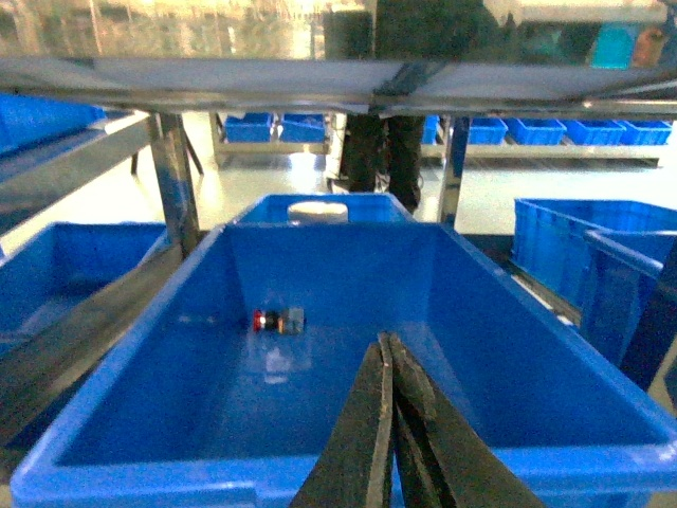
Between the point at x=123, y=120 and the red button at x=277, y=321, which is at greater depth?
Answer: The point at x=123, y=120.
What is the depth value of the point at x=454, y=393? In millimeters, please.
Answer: 538 millimeters.
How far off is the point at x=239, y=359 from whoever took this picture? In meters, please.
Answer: 0.602 meters.
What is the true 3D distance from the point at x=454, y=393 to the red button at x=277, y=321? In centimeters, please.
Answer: 28.3 centimeters.
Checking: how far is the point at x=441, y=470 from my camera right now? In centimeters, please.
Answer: 6.4 centimeters.
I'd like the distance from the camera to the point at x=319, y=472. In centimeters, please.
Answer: 6.5 centimeters.
